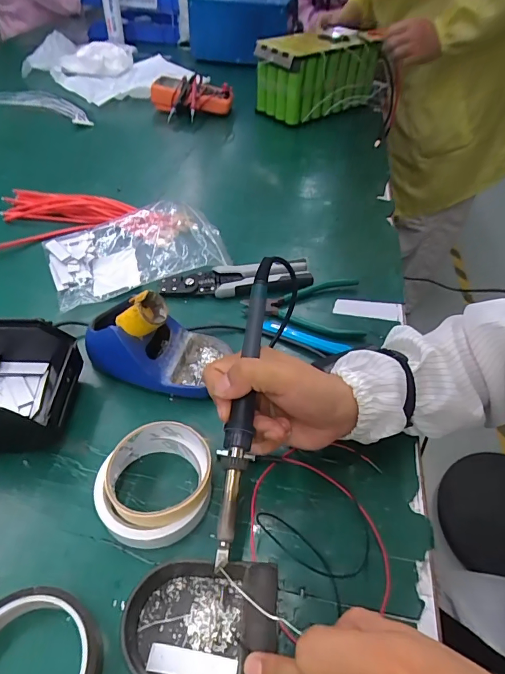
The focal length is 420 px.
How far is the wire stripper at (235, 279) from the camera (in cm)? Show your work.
Opposite edges: (157, 289), (311, 274)
True size ≈ 20.3 cm
Apparent size = √((311 − 157)² + (289 − 274)²) = 155 px
Depth = focal length × true size ÷ apparent size = 420 × 20.3 ÷ 155 = 55.0 cm
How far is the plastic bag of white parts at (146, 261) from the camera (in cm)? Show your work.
Opposite edges: (52, 281), (219, 231)
True size ≈ 24.0 cm
Apparent size = √((219 − 52)² + (281 − 231)²) = 174 px
Depth = focal length × true size ÷ apparent size = 420 × 24.0 ÷ 174 = 57.9 cm
